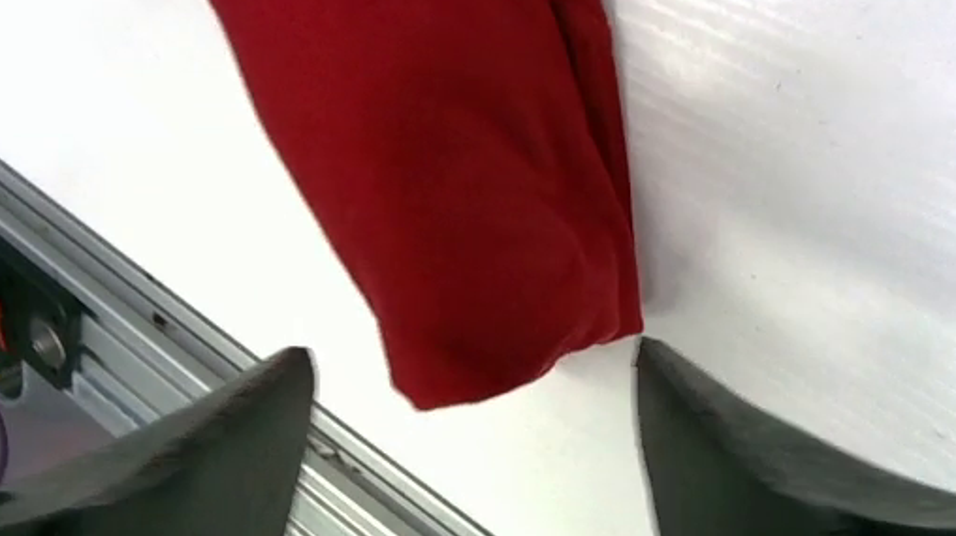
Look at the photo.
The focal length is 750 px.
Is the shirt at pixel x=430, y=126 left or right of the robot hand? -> left
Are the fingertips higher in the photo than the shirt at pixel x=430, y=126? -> no
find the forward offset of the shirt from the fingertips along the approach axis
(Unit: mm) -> 62
